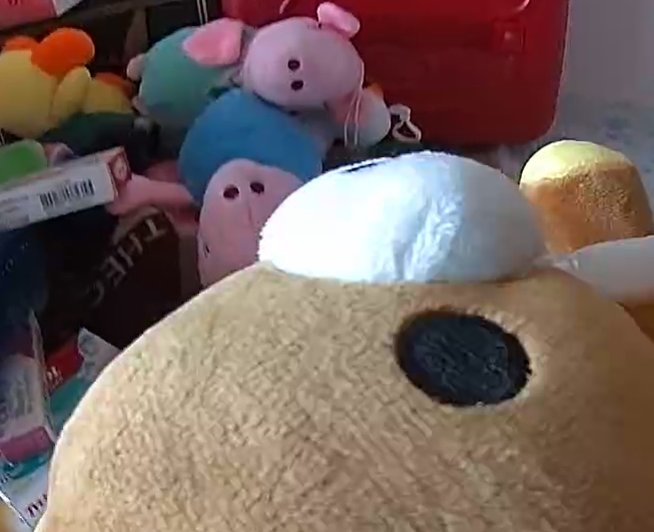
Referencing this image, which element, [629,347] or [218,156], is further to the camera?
[218,156]

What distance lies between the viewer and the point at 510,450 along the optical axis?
2.39 inches

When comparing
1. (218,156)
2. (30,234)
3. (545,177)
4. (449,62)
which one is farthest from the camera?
(449,62)

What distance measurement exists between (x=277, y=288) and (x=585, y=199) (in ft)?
0.341

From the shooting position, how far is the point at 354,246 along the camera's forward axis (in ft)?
0.265

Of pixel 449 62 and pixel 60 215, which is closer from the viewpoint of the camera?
pixel 60 215

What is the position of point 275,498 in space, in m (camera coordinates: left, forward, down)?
(0.005, 0.060, 0.024)

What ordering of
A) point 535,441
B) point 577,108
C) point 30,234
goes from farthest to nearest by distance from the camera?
1. point 577,108
2. point 30,234
3. point 535,441

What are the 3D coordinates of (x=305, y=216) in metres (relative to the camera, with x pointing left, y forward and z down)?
(0.003, 0.088, -0.007)

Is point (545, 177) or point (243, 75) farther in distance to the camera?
point (243, 75)

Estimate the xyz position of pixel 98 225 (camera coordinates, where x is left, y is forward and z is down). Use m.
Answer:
(0.142, 0.368, -0.030)

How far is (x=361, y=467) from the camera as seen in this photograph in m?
0.061

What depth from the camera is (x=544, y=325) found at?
0.073 meters

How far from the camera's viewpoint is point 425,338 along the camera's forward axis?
7.2 centimetres

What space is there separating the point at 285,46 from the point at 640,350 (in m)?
0.352

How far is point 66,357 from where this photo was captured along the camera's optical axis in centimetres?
33.0

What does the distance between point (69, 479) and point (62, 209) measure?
0.310 meters

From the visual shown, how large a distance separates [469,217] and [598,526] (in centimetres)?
4.2

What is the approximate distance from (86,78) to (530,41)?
0.355 metres

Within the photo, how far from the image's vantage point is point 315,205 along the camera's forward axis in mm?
89

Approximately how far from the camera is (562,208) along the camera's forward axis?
15.3 cm

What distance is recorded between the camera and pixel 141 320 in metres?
0.362
